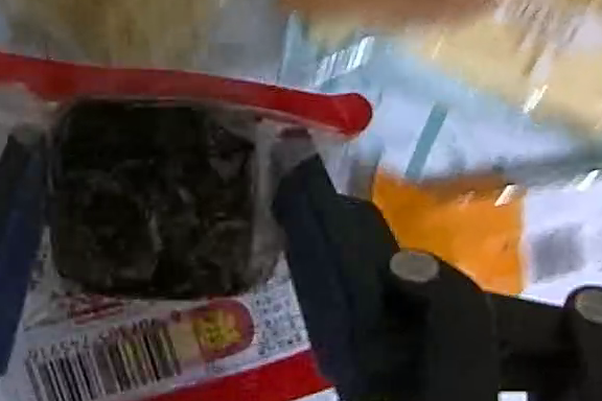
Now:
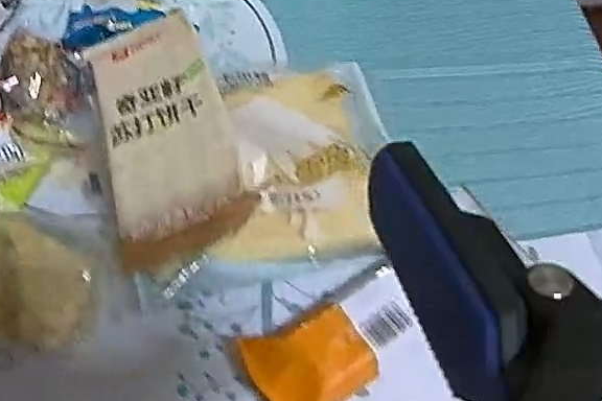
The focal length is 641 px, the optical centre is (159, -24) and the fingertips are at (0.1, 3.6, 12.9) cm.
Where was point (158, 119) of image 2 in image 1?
out of view
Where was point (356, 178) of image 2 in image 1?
out of view
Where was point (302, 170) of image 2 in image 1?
out of view
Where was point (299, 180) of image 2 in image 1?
out of view
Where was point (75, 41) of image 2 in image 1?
out of view
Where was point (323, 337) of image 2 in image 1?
[481, 230]
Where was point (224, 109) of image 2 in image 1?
out of view
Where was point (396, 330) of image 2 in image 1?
[562, 267]
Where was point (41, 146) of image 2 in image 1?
out of view
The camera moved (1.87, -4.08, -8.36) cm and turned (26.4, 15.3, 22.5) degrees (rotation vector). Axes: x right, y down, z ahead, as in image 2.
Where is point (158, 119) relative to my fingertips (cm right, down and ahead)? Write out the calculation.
Match in image 1: out of view, so can't triangulate
Estimated depth ≈ 28.5 cm
Right of the camera = (x - centre x) * depth / focal length = (158 - 159) * 28.5 / 641 = 0.0 cm
Down from the camera = (y - centre y) * depth / focal length = (119 - (-24)) * 28.5 / 641 = 6.4 cm
From the fingertips = (right, down, depth) - fingertips = (0.0, 6.4, 28.5) - (0.1, 3.6, 12.9) = (-0.1, 2.8, 15.6) cm
Would the fingertips close on that exact spot? no
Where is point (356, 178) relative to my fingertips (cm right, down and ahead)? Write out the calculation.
Match in image 1: out of view, so can't triangulate
Estimated depth ≈ 25.1 cm
Right of the camera ≈ 8.3 cm
Down from the camera ≈ 8.5 cm
From the fingertips = (right, down, depth) - fingertips = (8.3, 8.5, 25.1) - (0.1, 3.6, 12.9) = (8.2, 4.9, 12.2) cm
Would the fingertips close on that exact spot? no
